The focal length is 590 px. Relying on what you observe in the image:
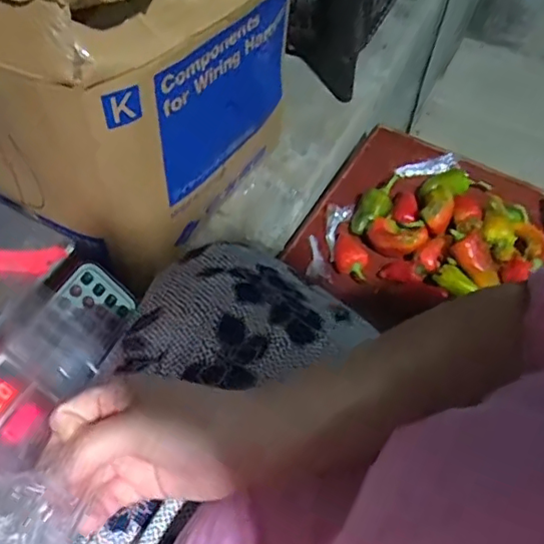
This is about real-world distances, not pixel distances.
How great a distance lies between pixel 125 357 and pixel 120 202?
0.569ft

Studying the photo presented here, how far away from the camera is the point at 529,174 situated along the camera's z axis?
1917mm

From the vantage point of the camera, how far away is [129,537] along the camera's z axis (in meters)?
0.448

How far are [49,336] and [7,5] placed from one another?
1.023 ft

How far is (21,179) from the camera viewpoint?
60.9 centimetres

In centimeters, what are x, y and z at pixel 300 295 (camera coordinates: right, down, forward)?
(2.4, 2.0, 53.0)

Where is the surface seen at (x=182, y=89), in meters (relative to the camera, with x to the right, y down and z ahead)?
(-0.086, -0.176, 0.562)

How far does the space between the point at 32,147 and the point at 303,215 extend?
1.337 ft

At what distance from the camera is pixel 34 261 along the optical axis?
586mm

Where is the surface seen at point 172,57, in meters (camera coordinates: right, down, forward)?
(-0.089, -0.192, 0.521)

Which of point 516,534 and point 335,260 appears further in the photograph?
point 335,260

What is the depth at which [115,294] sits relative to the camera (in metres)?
0.654

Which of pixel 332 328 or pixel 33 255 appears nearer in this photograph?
pixel 332 328

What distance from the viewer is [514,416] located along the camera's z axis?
252mm

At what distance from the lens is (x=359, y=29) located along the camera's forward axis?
36.03 inches

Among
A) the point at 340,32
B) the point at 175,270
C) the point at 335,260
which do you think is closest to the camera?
the point at 175,270

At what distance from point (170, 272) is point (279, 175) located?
34.9 cm

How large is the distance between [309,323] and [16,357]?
0.297 metres

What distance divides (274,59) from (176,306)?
35.5 cm

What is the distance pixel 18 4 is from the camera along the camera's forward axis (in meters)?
0.446

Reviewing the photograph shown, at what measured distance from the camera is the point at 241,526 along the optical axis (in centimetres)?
33.7

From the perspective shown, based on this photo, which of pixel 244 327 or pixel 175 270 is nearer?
pixel 244 327

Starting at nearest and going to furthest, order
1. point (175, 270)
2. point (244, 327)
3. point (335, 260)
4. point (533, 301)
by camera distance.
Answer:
point (533, 301) < point (244, 327) < point (175, 270) < point (335, 260)
